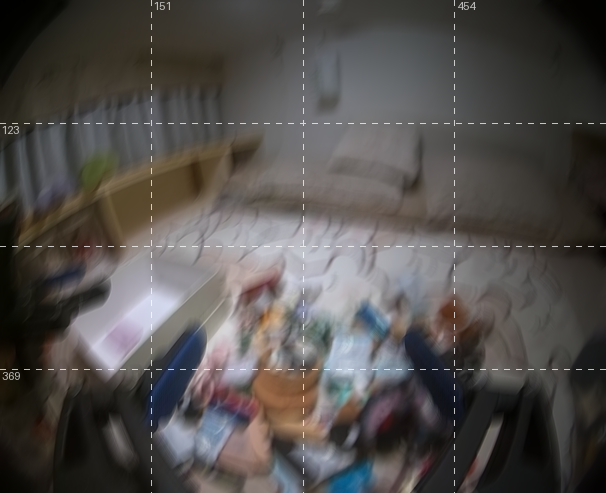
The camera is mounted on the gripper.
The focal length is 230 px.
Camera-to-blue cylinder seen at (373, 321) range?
0.414 m
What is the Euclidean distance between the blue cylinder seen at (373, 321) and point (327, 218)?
0.559 m
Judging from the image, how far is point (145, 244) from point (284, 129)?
1.009 m
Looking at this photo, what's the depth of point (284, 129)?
1.246 m
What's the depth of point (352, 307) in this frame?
0.480 m
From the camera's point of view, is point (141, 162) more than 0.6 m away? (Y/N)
Y
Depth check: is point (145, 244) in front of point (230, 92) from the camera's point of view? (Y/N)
Y
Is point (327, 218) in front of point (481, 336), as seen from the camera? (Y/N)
N
